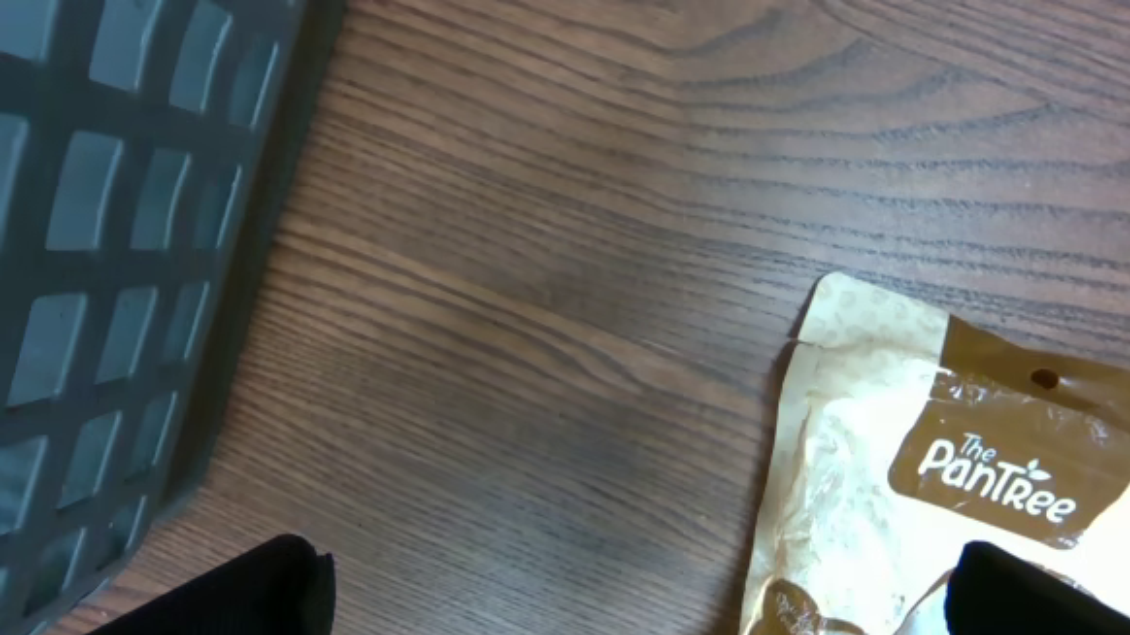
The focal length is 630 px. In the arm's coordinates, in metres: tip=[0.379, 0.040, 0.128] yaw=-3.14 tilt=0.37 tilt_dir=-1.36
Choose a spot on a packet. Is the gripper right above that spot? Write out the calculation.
Packet: at (960, 437)
Going straight down, the gripper lands at: (651, 410)
Gap right in the picture ≈ 0.099 m
Gap up in the picture ≈ -0.002 m
Picture right, in the arm's axes = (cos(yaw), sin(yaw)) = (cos(-3.14), sin(-3.14)) = (-1.000, -0.002)
Picture up, in the arm's axes = (-sin(yaw), cos(yaw)) = (0.002, -1.000)
Move = gap right × picture right + gap up × picture up = 0.099 × (-1.000, -0.002) + (-0.002) × (0.002, -1.000) = (-0.099, 0.002) m
New position = tip + move = (0.379, 0.040) + (-0.099, 0.002) = (0.280, 0.042) m
Length of the move = √((-0.099)² + 0.002²) = 0.099 m
Lined up (within 0.02 m)? 0.099 ≥ 0.02, so no
